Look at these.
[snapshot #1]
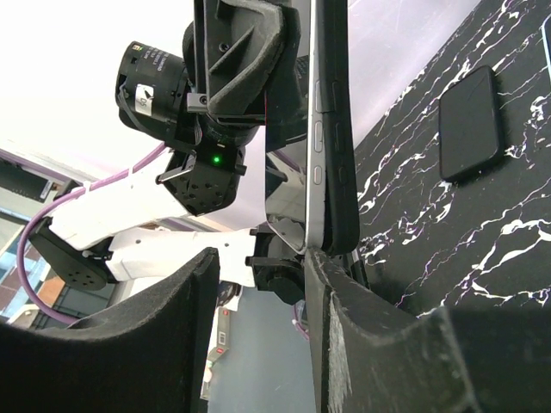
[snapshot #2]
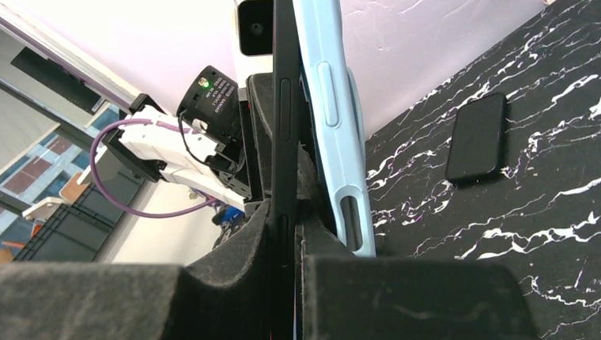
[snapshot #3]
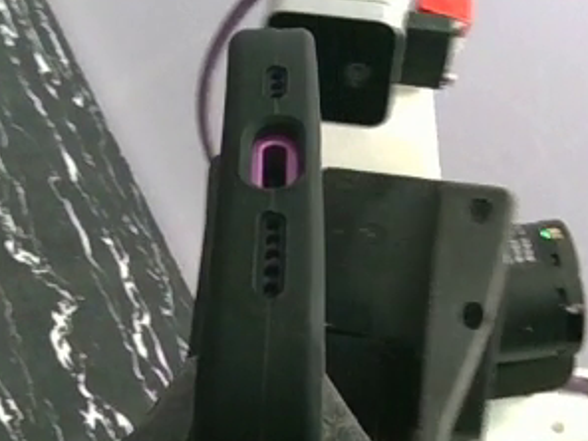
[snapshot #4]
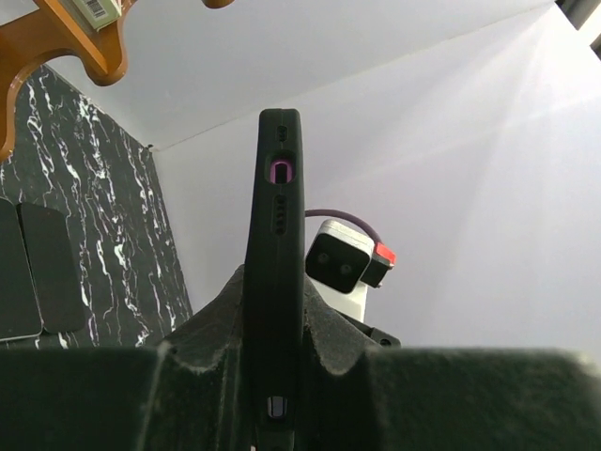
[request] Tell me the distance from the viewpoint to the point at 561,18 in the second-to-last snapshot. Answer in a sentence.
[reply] The depth is 749 millimeters.
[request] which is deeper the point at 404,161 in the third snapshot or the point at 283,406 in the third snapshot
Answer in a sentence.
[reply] It would be the point at 404,161 in the third snapshot.
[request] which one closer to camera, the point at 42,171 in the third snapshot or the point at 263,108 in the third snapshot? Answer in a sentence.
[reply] The closer one is the point at 263,108 in the third snapshot.
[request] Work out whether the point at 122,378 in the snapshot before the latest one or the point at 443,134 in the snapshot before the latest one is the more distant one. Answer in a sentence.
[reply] The point at 443,134 in the snapshot before the latest one lies farther out.
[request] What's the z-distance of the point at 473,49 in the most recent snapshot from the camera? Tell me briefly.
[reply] About 890 millimeters from the camera.
